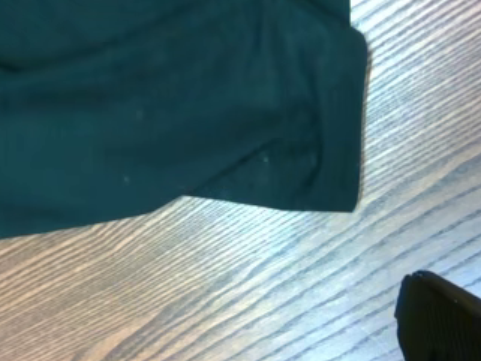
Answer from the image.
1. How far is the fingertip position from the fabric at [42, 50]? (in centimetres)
28.3 cm
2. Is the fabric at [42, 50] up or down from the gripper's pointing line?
down
